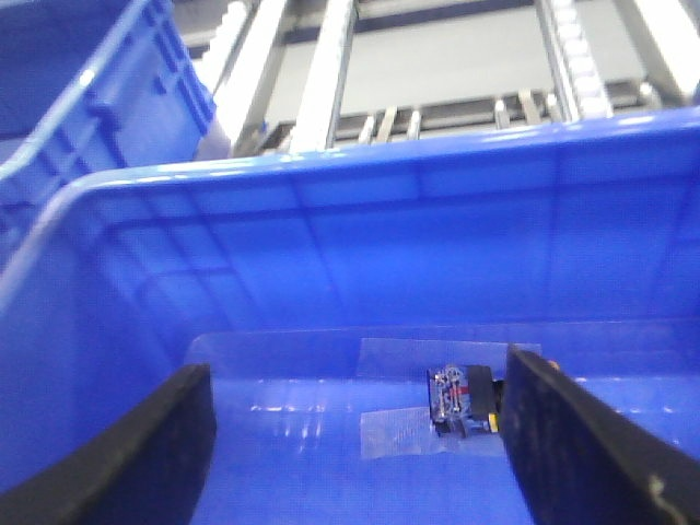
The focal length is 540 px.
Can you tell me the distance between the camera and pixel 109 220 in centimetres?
33.7

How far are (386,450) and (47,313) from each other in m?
0.218

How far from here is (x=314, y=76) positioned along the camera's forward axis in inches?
27.84

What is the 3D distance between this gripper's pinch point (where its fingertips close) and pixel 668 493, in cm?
6.3

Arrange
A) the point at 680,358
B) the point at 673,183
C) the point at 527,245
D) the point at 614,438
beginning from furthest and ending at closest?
1. the point at 680,358
2. the point at 527,245
3. the point at 673,183
4. the point at 614,438

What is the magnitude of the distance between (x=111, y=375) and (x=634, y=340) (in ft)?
1.116

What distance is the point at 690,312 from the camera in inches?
13.99

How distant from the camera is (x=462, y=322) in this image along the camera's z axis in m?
0.387

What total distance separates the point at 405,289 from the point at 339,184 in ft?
0.334

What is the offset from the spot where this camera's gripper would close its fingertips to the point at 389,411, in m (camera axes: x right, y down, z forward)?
(0.026, 0.077, 0.249)

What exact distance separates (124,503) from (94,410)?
28.5 cm

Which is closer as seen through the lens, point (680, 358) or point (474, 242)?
point (474, 242)

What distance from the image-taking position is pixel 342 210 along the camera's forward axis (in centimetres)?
31.3

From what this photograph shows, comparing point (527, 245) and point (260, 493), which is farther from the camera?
point (260, 493)

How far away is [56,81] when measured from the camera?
2.168ft

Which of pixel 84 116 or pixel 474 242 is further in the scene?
pixel 84 116

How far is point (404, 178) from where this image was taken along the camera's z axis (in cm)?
28.9

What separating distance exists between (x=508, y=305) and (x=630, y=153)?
0.136 m

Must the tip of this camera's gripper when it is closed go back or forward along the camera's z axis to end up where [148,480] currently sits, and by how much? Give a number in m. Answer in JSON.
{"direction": "back", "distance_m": 0.033}

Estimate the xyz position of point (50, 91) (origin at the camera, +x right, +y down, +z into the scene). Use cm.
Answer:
(-36.6, -19.6, 67.2)

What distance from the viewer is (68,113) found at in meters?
0.404

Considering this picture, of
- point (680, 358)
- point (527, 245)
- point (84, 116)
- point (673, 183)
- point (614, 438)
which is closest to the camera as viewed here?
point (614, 438)

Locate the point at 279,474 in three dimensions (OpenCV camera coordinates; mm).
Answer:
(-44, 146, 352)

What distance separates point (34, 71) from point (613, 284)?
67.1 centimetres

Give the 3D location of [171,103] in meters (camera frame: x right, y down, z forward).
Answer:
(-0.180, -0.150, 0.554)

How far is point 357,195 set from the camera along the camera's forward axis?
0.302 m

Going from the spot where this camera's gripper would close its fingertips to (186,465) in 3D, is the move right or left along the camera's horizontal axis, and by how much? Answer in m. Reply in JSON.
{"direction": "left", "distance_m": 0.032}
